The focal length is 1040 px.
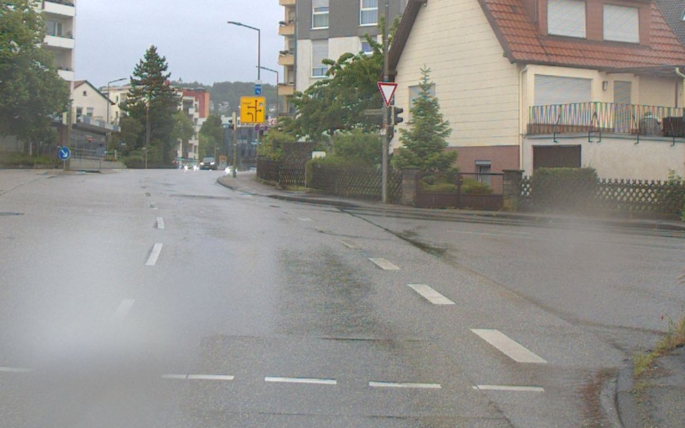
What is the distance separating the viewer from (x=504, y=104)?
33.4 metres

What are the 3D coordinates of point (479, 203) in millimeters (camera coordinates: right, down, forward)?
(3914, -282, 29785)

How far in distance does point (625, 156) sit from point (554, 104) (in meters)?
3.50

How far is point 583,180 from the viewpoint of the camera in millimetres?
27701

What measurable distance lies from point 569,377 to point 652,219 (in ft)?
60.9

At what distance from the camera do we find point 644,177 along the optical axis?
31.1m

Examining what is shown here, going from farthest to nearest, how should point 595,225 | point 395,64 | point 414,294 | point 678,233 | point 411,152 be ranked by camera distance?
point 395,64 > point 411,152 > point 595,225 > point 678,233 > point 414,294

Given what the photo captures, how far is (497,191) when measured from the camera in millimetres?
33755

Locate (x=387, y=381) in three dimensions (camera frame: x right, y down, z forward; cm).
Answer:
(32, 111, 734)

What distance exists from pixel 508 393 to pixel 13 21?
228 feet

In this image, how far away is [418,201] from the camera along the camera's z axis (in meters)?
31.2

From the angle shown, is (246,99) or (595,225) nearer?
(595,225)

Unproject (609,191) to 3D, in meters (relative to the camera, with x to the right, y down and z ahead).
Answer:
(7.76, -0.62, 30.32)

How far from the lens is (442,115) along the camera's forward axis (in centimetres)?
3632

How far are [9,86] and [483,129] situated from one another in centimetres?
4565

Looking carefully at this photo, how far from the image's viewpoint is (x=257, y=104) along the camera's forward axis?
62044 millimetres

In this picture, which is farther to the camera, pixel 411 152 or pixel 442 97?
pixel 442 97

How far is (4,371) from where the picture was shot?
721 centimetres

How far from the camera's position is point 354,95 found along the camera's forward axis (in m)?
41.5

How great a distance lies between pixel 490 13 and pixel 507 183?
673 centimetres

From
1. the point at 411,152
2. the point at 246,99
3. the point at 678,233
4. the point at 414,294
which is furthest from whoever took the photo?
the point at 246,99

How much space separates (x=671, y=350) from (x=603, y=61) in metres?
27.5
